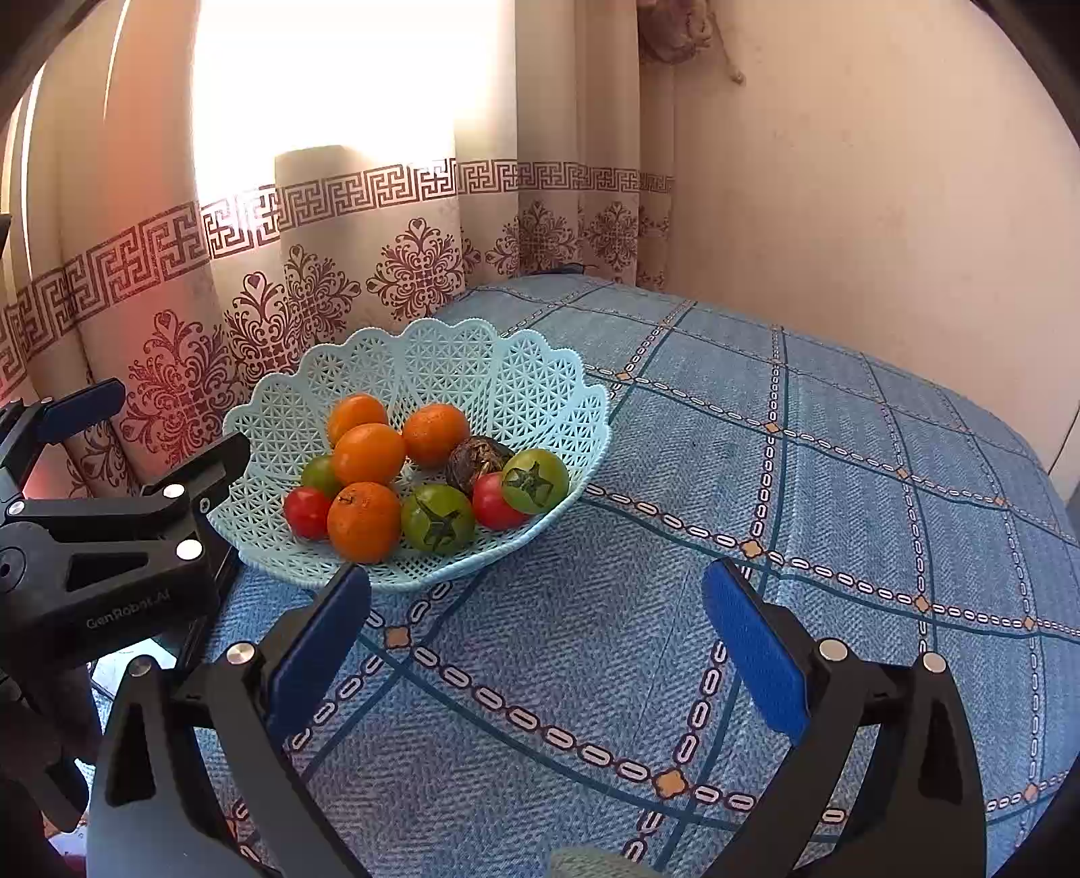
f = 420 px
<question>Straight-line distance, the green tomato seen at (320, 477) to the blue checked bedspread seen at (560, 696)?
(a) 25.1 cm
(b) 15.8 cm</question>
<answer>(b)</answer>
<question>Tell me the distance from the viewpoint to the small red tomato seen at (493, 510).
(a) 65.4 cm
(b) 27.9 cm
(c) 18.3 cm
(d) 42.7 cm</question>
<answer>(c)</answer>
<question>distance the small red tomato seen at (493, 510) and the green fruit seen at (534, 477)
(a) 23.1 cm
(b) 6.1 cm
(c) 3.1 cm
(d) 11.9 cm</question>
<answer>(c)</answer>
<question>open gripper how much for the green fruit seen at (534, 477)?
(a) 1.3 cm
(b) 2.6 cm
(c) 11.5 cm
(d) 5.5 cm</question>
<answer>(b)</answer>
